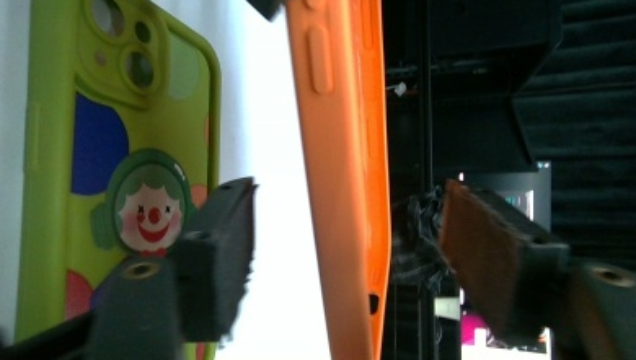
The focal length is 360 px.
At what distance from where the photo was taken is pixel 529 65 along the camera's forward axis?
4.101 ft

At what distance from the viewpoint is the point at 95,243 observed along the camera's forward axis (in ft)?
0.344

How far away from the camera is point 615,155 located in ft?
6.383

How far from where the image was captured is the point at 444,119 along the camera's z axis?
1378mm

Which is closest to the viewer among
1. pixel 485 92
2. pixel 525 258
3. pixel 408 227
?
pixel 525 258

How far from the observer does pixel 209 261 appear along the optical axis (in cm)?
6.7

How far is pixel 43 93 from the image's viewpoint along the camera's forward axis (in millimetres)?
93

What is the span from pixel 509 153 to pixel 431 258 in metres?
0.556

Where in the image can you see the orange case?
[344, 168]

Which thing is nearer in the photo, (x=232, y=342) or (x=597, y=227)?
(x=232, y=342)

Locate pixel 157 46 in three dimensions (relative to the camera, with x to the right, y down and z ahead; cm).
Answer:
(-5.9, -4.9, 12.8)

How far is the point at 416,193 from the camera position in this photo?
1.029 m

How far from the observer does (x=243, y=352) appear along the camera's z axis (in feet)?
0.665

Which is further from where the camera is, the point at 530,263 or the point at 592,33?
the point at 592,33

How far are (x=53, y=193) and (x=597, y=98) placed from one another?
249.9cm

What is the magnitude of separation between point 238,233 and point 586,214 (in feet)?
8.043

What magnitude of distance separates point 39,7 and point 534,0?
1360 millimetres

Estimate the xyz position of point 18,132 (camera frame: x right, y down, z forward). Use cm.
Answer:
(-8.2, -1.3, 9.5)
